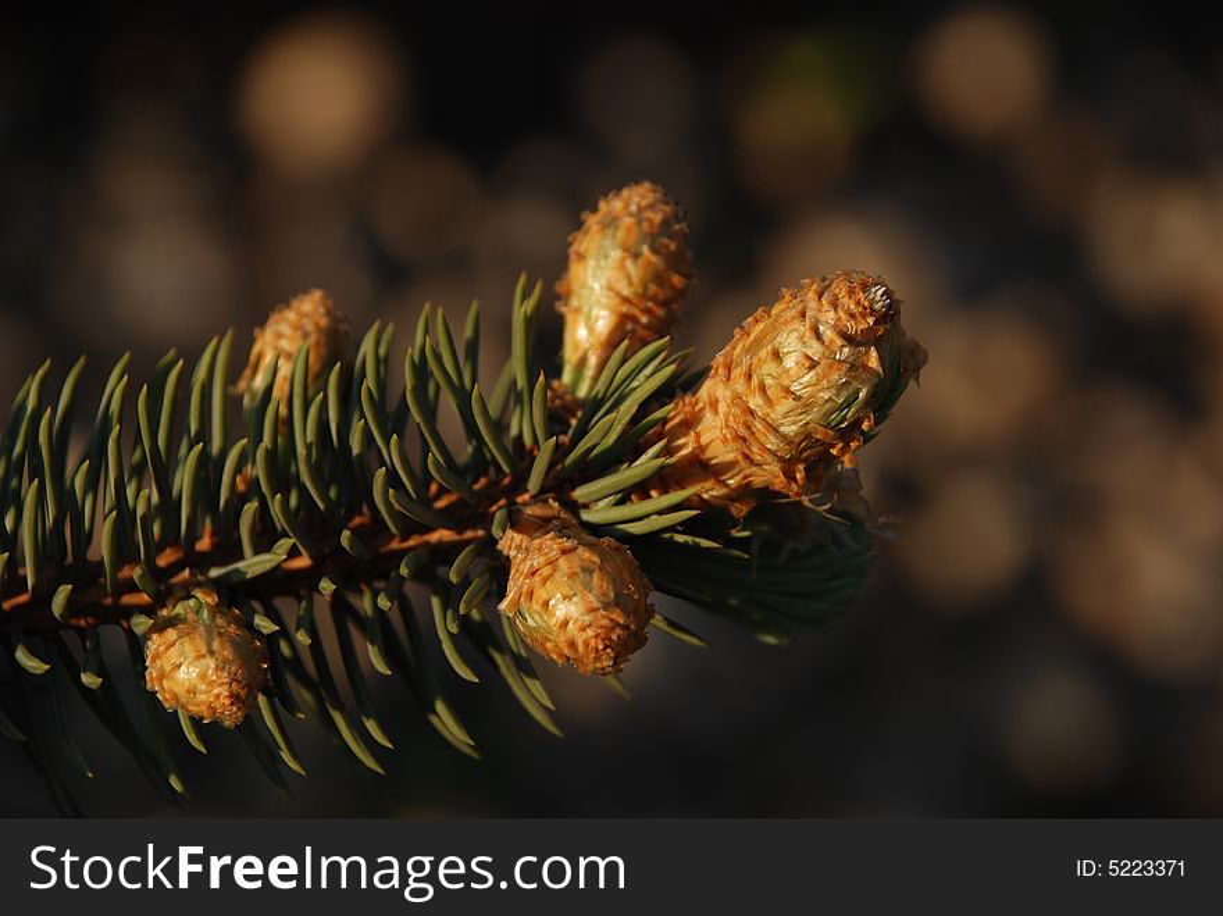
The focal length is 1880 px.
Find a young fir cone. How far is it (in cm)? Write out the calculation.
Position in the image: (792, 394)
Edges: (656, 491), (895, 299)
Span in pixels = √((895 − 656)² + (491 − 299)²) = 307 px
Physical span ≈ 2.4 cm
Distance from the camera = focal length × physical span ÷ span in pixels = 1880 × 2.4 ÷ 307 = 14.7 cm
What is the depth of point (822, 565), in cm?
17.3
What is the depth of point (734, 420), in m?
0.150
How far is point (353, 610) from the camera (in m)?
0.165
